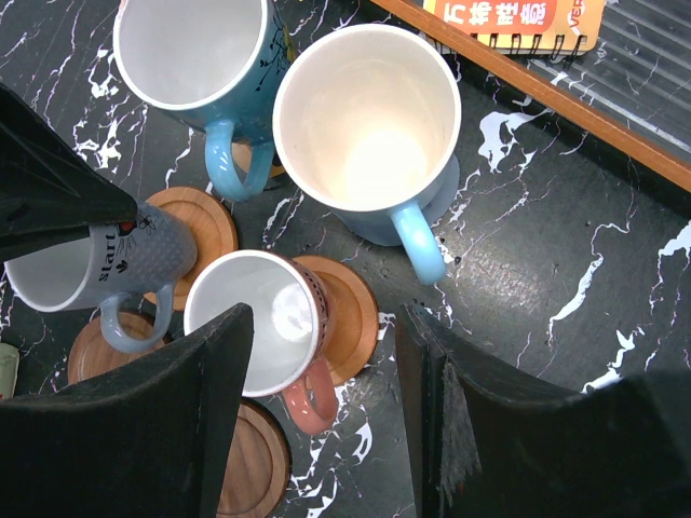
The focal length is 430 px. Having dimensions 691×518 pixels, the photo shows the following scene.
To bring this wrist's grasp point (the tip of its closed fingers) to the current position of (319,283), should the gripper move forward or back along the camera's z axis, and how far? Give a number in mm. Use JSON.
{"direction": "forward", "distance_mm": 72}

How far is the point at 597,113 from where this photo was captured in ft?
0.77

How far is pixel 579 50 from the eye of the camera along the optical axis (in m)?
0.25

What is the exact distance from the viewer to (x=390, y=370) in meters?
0.28

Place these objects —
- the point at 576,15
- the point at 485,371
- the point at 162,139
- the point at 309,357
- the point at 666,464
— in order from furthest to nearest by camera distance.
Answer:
the point at 162,139 > the point at 576,15 > the point at 309,357 > the point at 485,371 > the point at 666,464

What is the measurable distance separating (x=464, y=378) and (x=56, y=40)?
0.42 metres

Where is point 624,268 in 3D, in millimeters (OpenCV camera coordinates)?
(169, 3, 255)

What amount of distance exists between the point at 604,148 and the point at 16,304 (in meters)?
0.45

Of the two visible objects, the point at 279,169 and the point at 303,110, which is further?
the point at 279,169

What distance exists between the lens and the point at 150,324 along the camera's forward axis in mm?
307

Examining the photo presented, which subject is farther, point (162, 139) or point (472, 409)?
point (162, 139)

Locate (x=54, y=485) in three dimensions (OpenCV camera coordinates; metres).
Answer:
(-0.034, 0.026, 0.049)

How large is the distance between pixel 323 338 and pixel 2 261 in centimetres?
14.0

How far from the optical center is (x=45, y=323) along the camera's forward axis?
33.3cm

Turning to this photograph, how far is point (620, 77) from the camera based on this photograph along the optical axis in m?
0.26

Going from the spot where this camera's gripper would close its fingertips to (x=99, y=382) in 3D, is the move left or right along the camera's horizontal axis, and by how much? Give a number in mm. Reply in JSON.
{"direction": "left", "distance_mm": 37}

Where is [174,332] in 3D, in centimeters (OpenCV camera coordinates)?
(-12.6, 5.1, 31.1)

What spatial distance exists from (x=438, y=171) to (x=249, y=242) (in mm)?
169

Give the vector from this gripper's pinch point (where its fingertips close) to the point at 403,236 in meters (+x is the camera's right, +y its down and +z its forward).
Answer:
(0.033, -0.028, 0.035)

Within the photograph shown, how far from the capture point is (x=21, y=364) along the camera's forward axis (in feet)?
1.10

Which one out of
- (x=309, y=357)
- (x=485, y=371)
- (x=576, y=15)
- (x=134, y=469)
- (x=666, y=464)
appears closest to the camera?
(x=666, y=464)

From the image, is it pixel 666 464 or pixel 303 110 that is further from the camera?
pixel 303 110

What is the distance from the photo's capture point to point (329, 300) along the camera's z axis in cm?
23.3

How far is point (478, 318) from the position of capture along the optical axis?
270 millimetres

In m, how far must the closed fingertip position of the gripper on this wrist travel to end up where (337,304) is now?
0.13

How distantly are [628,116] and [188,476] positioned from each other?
0.30 m

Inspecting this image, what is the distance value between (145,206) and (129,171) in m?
0.10
